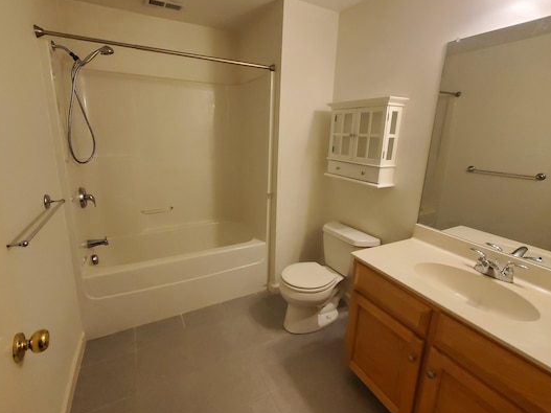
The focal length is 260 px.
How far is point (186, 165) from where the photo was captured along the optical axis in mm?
2552

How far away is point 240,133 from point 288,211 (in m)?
1.00

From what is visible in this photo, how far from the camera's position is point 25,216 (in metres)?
0.95

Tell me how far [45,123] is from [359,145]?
1.84 meters

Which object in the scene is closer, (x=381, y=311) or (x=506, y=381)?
(x=506, y=381)

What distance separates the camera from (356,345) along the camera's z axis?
151cm

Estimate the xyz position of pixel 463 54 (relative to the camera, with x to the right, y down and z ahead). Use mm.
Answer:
(944, -771, 1358)

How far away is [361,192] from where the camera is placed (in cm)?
201

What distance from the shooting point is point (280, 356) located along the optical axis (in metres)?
1.74

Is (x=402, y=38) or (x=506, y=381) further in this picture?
(x=402, y=38)

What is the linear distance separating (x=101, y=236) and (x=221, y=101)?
5.53 feet

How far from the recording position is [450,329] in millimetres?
1056

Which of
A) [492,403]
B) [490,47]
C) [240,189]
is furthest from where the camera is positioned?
[240,189]

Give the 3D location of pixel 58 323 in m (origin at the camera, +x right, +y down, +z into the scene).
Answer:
(-1.05, 0.56, 1.23)

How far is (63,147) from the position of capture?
145 centimetres

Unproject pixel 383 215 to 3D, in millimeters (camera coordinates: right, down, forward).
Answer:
(729, 56, 1878)

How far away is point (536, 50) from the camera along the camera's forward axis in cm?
115

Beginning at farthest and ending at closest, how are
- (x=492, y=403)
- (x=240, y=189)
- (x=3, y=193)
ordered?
(x=240, y=189) → (x=492, y=403) → (x=3, y=193)

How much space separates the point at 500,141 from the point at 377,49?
3.07 ft

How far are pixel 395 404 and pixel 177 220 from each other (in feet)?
7.16

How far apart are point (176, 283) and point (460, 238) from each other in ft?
5.95

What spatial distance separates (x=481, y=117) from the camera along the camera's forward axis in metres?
1.34

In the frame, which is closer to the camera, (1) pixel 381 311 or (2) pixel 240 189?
(1) pixel 381 311
